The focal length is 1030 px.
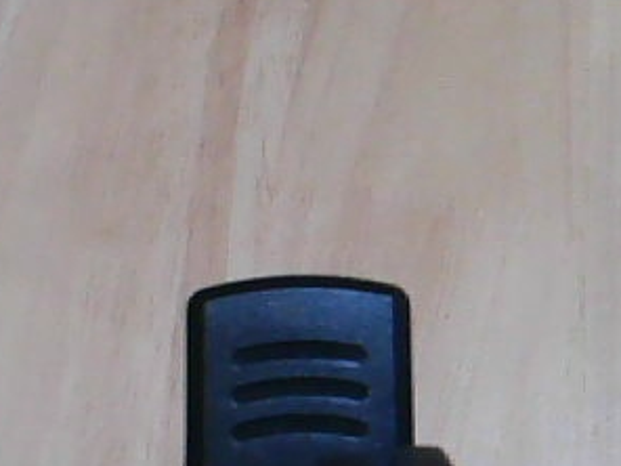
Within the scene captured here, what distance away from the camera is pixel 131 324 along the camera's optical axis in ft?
0.811

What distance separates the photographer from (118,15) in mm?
301

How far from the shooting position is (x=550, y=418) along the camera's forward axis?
22.5 centimetres

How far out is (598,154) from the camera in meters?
0.260

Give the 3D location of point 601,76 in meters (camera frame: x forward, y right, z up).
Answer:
(0.273, 0.077, 0.041)

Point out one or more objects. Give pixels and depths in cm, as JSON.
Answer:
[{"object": "stapler", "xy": [301, 414], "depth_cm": 13.5}]

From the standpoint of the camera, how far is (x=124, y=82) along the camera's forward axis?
0.939 ft

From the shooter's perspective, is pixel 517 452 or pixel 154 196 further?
pixel 154 196

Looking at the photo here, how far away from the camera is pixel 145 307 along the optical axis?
0.249m

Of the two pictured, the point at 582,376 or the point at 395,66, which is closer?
the point at 582,376

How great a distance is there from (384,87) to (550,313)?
7.8cm

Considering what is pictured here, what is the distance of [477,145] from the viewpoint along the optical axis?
265 mm

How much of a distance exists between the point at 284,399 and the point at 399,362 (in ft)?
0.054

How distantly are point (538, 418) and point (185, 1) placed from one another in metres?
0.156

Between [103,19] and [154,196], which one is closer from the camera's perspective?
[154,196]

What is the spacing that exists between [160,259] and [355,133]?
60 mm

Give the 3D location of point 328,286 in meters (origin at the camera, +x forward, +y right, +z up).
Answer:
(0.146, 0.002, -0.008)

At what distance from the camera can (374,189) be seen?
0.854ft
